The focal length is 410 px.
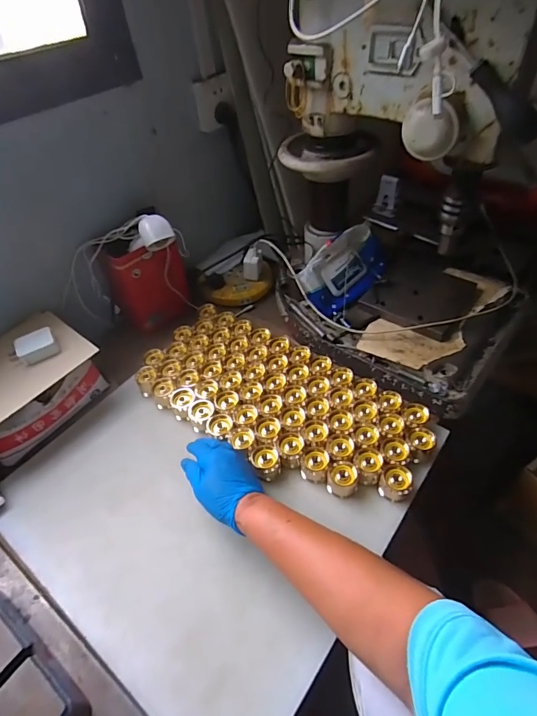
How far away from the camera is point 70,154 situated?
67.9 cm

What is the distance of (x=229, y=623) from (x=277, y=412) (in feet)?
0.93

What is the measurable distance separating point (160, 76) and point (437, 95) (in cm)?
49.4

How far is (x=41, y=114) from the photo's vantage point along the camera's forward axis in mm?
628

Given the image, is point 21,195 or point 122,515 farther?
point 21,195

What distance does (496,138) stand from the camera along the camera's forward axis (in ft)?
1.58

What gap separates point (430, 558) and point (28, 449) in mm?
799

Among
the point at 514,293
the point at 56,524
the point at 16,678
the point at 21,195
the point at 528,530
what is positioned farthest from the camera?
the point at 528,530

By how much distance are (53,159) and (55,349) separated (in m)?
0.31

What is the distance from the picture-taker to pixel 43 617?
0.47 metres

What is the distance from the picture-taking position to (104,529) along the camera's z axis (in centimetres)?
55.5

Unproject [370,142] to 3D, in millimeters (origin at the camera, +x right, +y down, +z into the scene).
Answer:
(167, -351, 669)

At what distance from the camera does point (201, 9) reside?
2.240 feet

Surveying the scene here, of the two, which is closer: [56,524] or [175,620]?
[175,620]

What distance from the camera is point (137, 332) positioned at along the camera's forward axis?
0.84 m

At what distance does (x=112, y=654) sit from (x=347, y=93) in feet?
2.50

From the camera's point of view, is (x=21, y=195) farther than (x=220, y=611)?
Yes

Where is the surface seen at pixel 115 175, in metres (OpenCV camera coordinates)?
(-0.274, -0.328, 0.739)

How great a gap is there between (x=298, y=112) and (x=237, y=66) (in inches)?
9.82

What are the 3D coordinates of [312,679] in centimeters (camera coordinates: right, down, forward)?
(4.5, 33.3, 42.5)

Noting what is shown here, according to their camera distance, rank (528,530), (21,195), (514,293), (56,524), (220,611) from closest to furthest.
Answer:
(220,611)
(56,524)
(21,195)
(514,293)
(528,530)

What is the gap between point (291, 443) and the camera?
596mm

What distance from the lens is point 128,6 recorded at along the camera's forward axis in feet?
2.02
